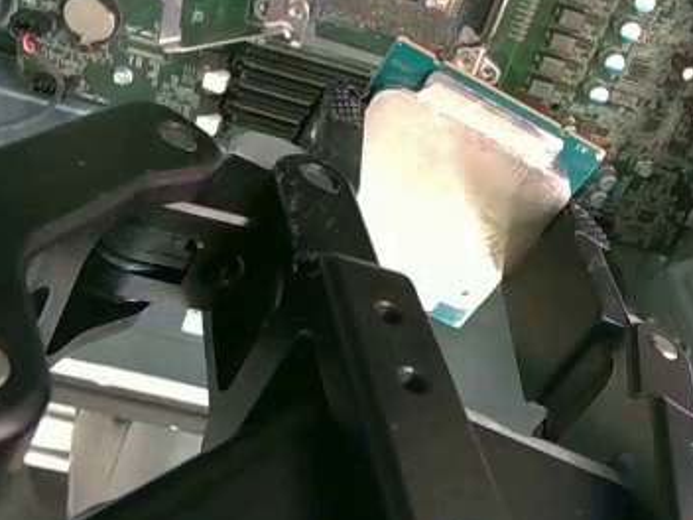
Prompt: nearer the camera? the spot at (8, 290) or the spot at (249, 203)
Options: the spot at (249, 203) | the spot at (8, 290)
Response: the spot at (8, 290)

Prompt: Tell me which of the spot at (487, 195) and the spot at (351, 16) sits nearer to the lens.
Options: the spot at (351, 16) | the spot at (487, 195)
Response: the spot at (487, 195)

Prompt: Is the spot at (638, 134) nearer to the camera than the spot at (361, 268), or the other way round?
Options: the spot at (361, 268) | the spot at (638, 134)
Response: the spot at (361, 268)

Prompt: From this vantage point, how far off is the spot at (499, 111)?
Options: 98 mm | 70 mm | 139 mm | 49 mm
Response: 139 mm

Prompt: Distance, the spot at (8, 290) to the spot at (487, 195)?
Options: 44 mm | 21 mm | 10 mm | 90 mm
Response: 90 mm

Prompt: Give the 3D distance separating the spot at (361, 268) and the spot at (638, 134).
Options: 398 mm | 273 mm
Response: 273 mm

